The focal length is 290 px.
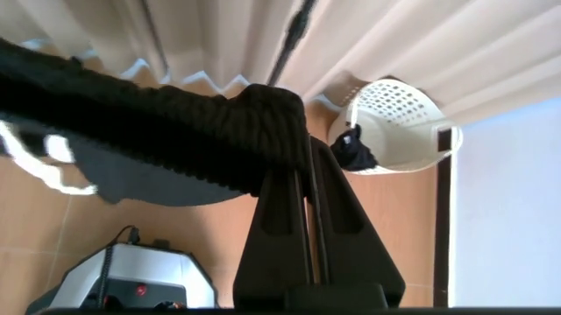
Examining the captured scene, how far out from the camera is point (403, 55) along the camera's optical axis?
0.905 metres

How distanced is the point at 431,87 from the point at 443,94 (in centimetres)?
6.6

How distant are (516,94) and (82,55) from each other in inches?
67.87

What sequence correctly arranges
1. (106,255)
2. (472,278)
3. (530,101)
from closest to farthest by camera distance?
(106,255), (530,101), (472,278)

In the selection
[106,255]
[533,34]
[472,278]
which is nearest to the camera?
[533,34]

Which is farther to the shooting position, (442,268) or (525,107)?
(442,268)

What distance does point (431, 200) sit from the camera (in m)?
1.466

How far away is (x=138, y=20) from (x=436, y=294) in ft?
5.453

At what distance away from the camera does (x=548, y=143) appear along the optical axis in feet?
3.336

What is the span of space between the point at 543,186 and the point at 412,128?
0.509 metres

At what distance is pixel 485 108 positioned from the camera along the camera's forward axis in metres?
1.204

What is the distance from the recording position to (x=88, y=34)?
0.927 meters

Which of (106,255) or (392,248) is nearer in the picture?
(106,255)

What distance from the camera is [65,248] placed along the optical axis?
1054mm

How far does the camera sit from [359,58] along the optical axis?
1.020 m

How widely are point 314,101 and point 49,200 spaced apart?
119.9cm

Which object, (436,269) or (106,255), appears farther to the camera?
(436,269)

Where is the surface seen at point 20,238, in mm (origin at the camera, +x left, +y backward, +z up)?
(945, -1026, -293)

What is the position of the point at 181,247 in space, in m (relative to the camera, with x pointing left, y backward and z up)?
(0.396, -1.149, -0.361)

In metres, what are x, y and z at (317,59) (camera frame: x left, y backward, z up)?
(-0.140, -1.030, 0.359)

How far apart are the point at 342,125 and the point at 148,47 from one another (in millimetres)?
761

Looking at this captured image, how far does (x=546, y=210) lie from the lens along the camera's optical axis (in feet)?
3.257

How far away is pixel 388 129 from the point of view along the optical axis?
142.3 centimetres
